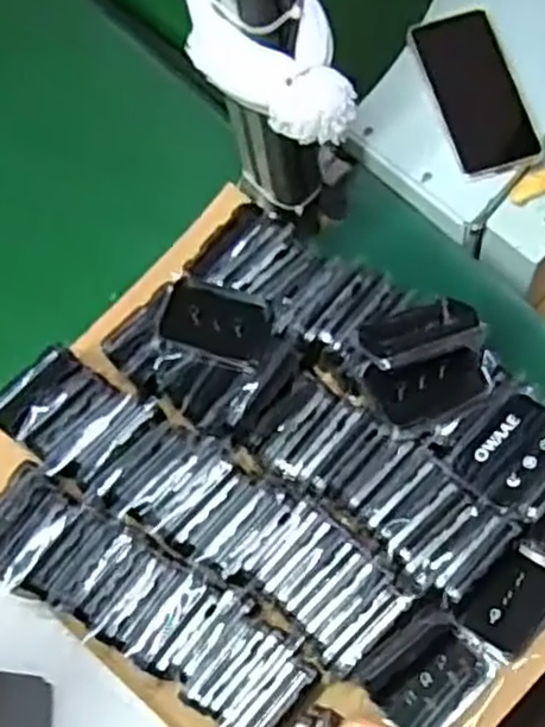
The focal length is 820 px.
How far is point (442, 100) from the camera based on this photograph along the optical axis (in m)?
0.791

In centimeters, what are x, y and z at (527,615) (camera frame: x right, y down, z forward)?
(19.8, 19.5, 60.1)

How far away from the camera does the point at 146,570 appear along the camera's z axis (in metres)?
0.628

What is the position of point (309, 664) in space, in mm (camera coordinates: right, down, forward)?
(25, 223, 584)

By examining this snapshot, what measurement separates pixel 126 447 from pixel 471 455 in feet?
0.893

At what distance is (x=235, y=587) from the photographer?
0.616 metres

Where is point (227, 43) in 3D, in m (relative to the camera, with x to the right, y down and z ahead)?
(-0.027, -0.207, 0.609)

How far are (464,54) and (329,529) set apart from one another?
0.465 meters

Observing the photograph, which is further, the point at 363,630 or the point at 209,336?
the point at 209,336

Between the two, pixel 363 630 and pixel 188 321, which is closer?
pixel 363 630

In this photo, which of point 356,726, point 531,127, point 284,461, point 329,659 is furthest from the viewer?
point 531,127

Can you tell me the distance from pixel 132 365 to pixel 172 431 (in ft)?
0.222

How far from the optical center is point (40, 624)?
68.7 cm

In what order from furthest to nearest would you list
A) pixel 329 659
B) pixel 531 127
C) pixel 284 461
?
pixel 531 127 > pixel 284 461 > pixel 329 659

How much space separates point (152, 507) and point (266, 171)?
0.305m

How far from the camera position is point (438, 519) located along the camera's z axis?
2.001 ft

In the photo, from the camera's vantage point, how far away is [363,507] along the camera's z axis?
2.062ft

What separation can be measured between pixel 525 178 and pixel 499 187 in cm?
3.9

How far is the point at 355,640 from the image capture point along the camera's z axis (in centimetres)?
58.2

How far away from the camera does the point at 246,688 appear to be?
585 millimetres

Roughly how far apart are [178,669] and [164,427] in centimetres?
19.1

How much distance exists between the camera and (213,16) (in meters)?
0.606

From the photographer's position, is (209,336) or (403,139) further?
(403,139)
